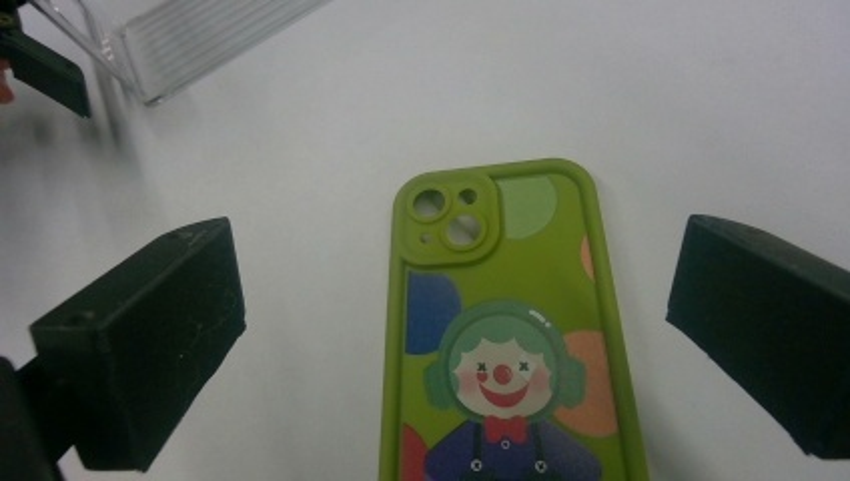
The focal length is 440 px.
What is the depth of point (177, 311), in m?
0.07
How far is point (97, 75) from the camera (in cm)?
27.8
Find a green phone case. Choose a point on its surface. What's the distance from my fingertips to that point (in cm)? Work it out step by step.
Where the fingertips would meet: at (458, 265), depth ≈ 11.2 cm
Green phone case: at (512, 331), depth ≈ 14.0 cm
Forward = object depth − fingertip depth = 14.0 − 11.2 = 2.8 cm
Right of the fingertips ≈ 1.9 cm
Down from the fingertips ≈ 2.3 cm
Distance = √(forward² + right² + down²) = √(2.8² + 1.9² + 2.3²) = 4.1 cm
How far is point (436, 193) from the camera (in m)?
0.17
